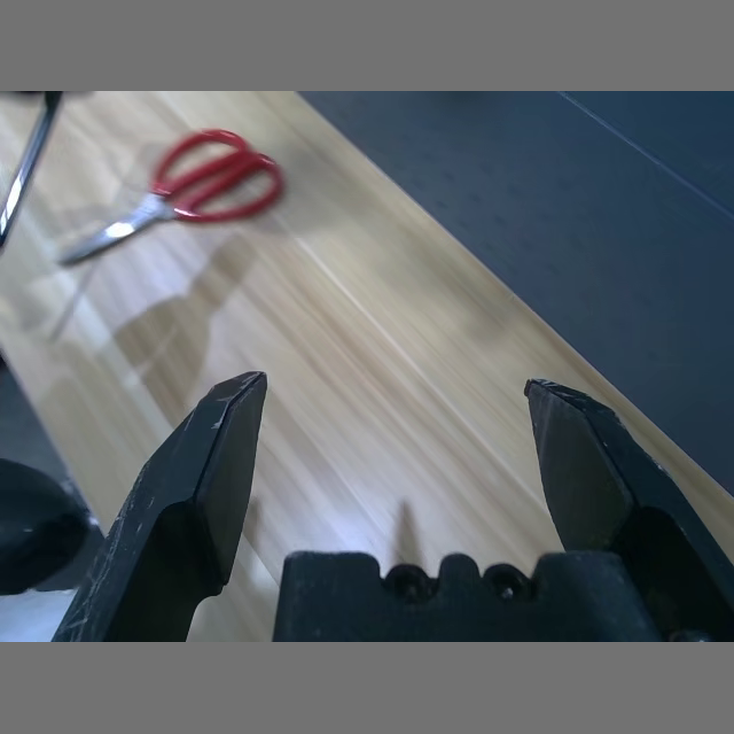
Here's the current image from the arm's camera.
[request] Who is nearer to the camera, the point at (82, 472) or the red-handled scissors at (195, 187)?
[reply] the point at (82, 472)
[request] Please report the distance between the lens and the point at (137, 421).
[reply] about 10 inches
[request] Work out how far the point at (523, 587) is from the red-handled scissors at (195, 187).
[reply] about 14 inches
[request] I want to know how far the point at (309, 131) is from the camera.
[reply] about 15 inches
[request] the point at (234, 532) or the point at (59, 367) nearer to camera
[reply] the point at (234, 532)
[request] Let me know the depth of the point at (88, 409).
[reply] about 10 inches
